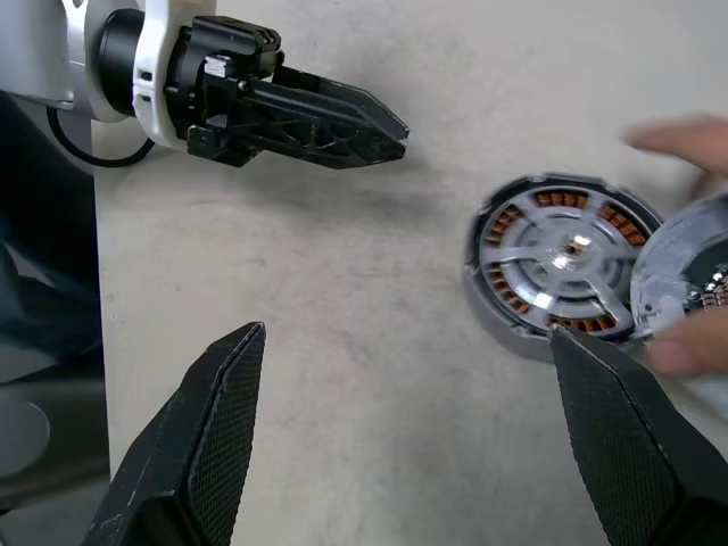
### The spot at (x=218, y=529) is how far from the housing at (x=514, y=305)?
~15.5 cm.

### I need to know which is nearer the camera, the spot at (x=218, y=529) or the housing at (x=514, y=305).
The spot at (x=218, y=529).

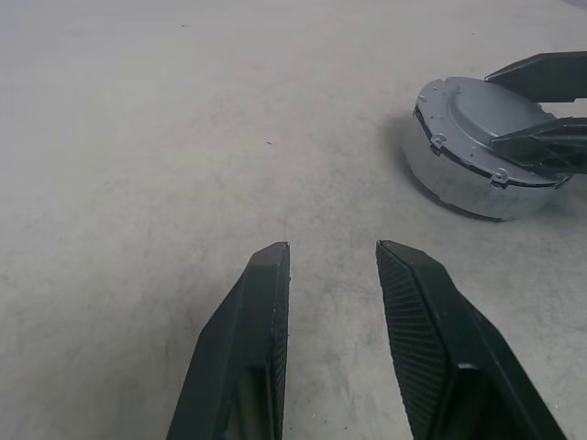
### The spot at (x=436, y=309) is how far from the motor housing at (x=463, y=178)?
~12.8 cm.

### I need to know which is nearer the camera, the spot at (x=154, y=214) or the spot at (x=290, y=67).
The spot at (x=154, y=214).

